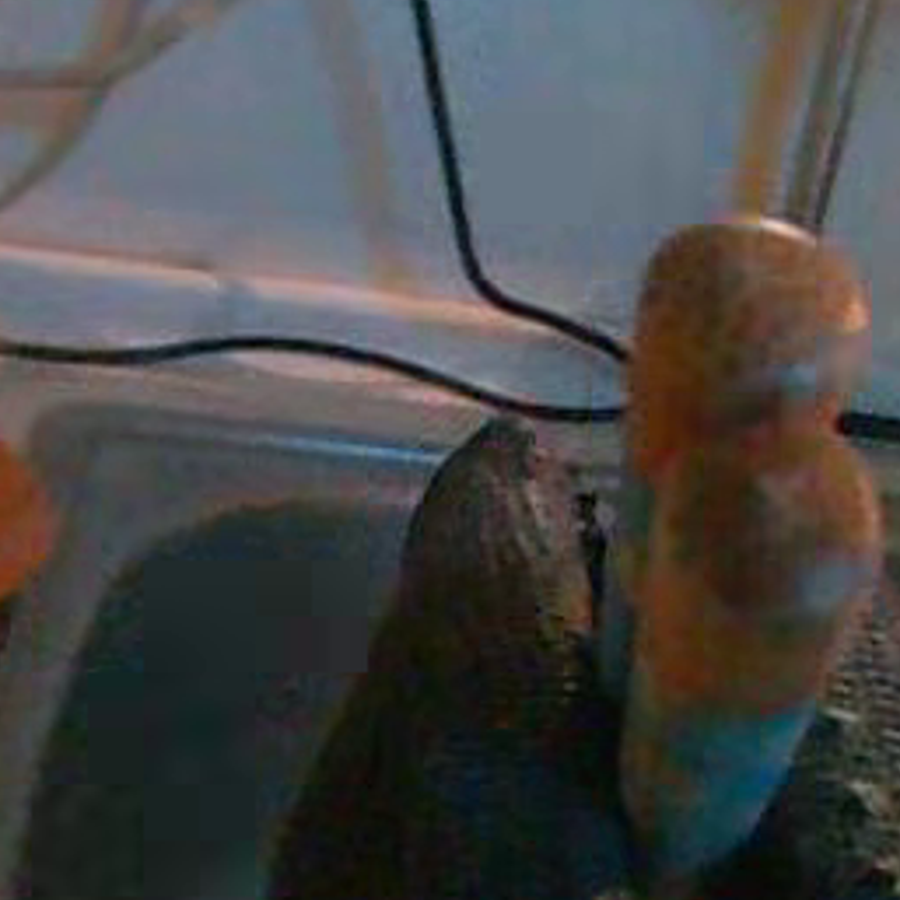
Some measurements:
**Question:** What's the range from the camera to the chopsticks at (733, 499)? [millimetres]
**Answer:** 56 mm.

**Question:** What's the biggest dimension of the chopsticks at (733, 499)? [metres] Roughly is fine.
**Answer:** 0.03 m.

